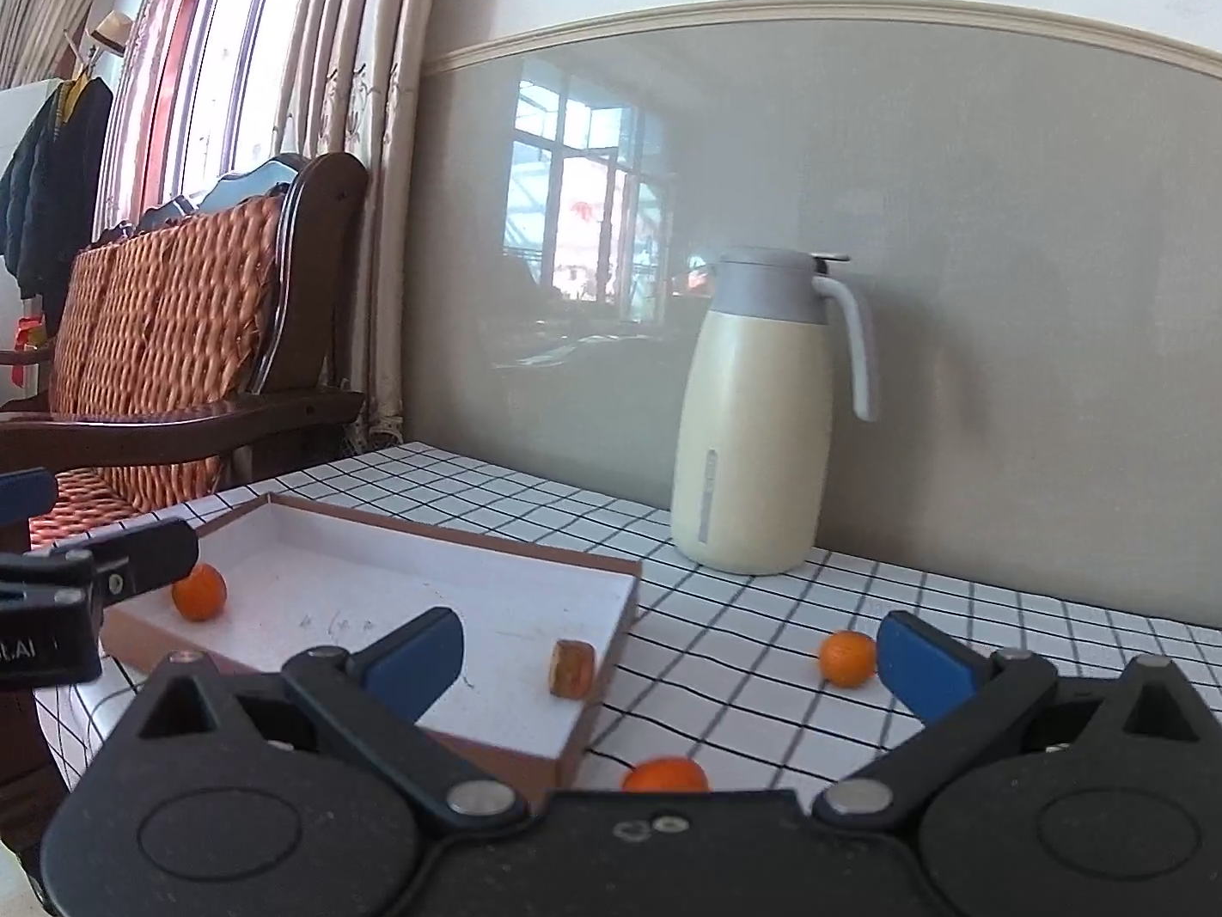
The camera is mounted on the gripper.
<question>Checking: how far is the woven orange cushion at column 173, row 345 from the grey lid at column 769, row 288? In millimetres, please.</question>
<answer>Around 964 mm.</answer>
<question>Tell me how wide the grey lid is. In millimetres, please.</question>
<answer>Close to 80 mm.</answer>
<question>Pick the nearer of the grey lid and the small orange.</question>
<answer>Should be the small orange.</answer>
<question>What's the range from the camera to the woven orange cushion? In millimetres, please.</question>
<answer>814 mm or so.</answer>
